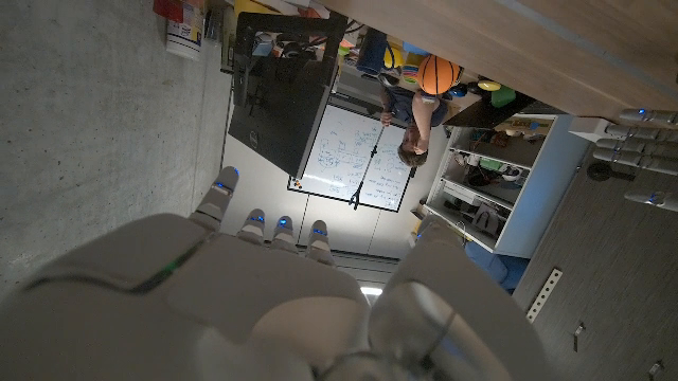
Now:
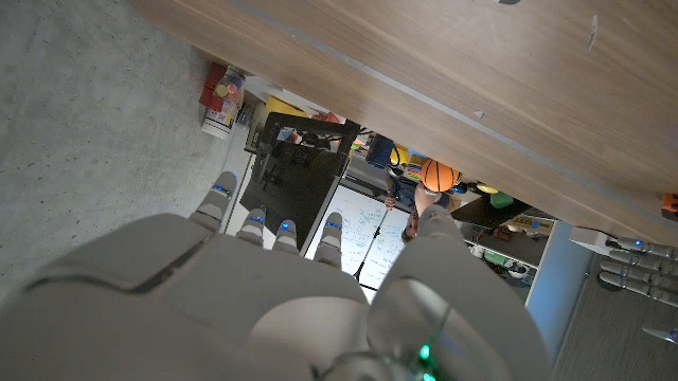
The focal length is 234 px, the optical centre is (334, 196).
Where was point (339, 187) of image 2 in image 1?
[330, 107]
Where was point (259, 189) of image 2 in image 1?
[245, 115]
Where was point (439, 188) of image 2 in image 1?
[437, 91]
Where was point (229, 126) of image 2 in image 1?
[197, 42]
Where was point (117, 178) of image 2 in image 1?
[85, 112]
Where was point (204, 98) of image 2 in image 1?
[160, 6]
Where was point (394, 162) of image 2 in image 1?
[388, 65]
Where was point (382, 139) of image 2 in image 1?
[374, 36]
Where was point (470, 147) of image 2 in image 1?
[475, 27]
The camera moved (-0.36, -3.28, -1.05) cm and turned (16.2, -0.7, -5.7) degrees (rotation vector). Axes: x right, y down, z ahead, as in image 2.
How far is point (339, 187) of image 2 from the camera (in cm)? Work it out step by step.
Match in image 1: (330, 107)
Lens distortion: small, but non-square pixels can throw off triangulation
Estimated depth ≈ 209.8 cm
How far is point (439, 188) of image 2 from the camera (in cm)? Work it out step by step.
Match in image 1: (437, 91)
Lens distortion: small, but non-square pixels can throw off triangulation
Estimated depth ≈ 75.8 cm
